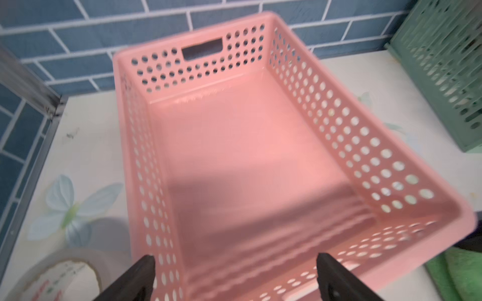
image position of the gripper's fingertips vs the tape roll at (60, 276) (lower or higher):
Higher
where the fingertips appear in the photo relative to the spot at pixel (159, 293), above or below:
Above
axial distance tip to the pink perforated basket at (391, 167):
3.2 in
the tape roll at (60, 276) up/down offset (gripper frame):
Down: 3.7 in
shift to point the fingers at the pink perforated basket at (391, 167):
Right: 6.0 in, then up: 0.1 in
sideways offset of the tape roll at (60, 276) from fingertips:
Left: 7.2 in
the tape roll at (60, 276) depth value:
6.8 in
